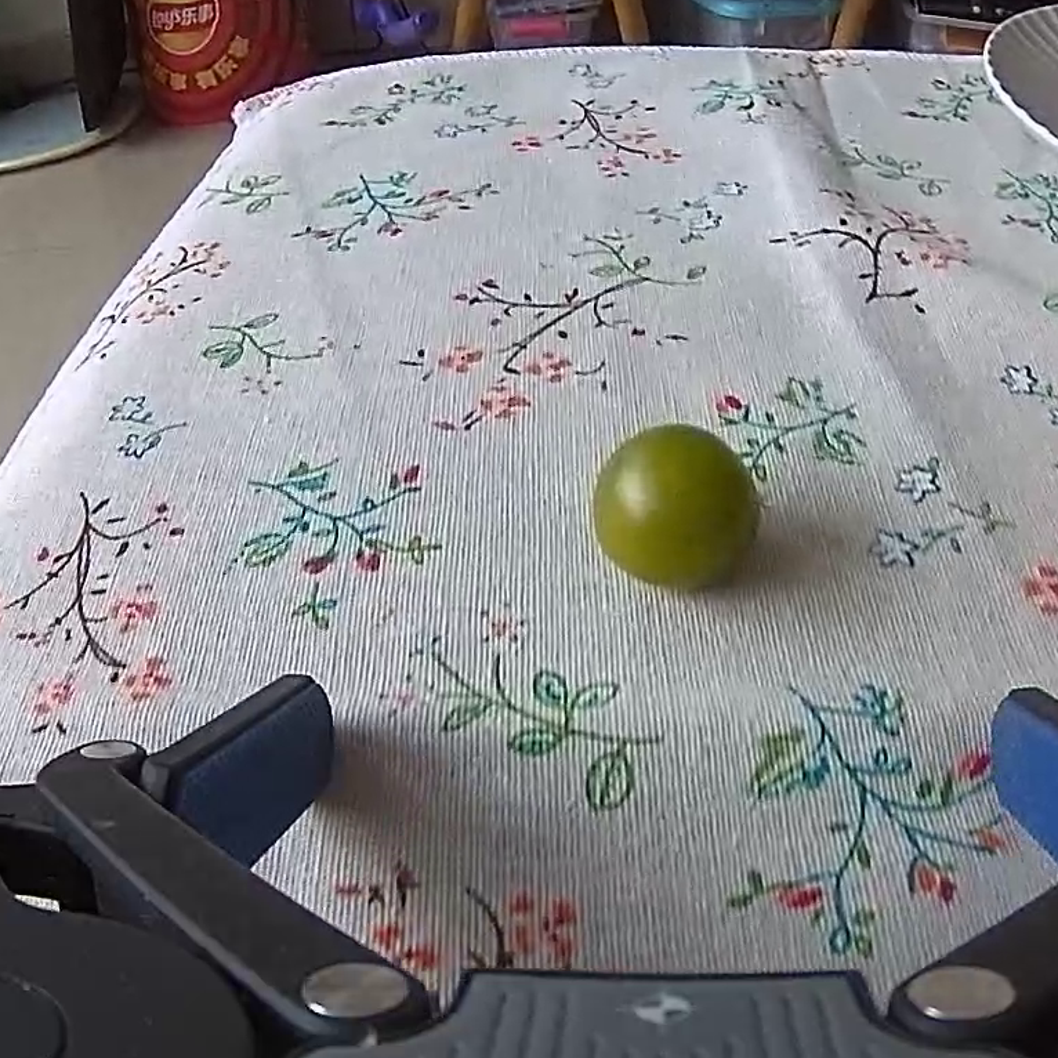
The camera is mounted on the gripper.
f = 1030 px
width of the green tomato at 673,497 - 2.7 cm
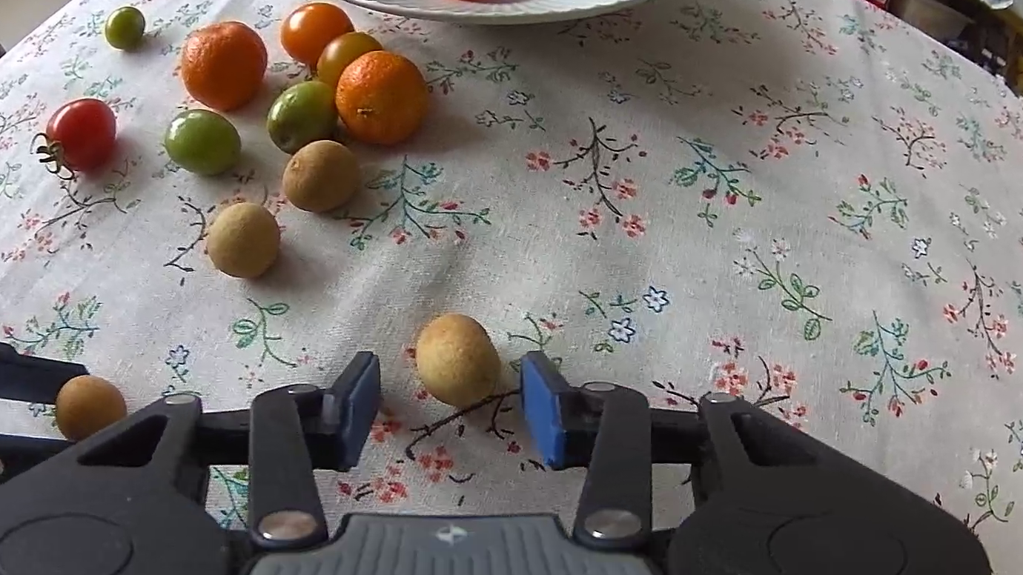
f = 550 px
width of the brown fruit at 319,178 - 2.9 cm
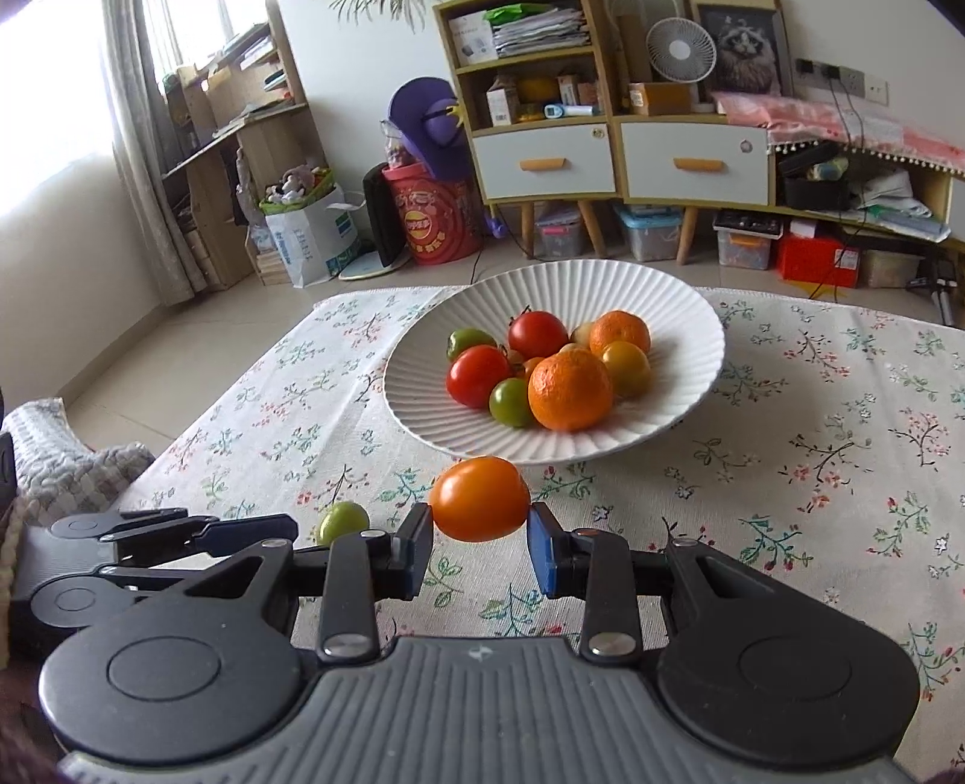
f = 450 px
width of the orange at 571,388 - 4.1 cm
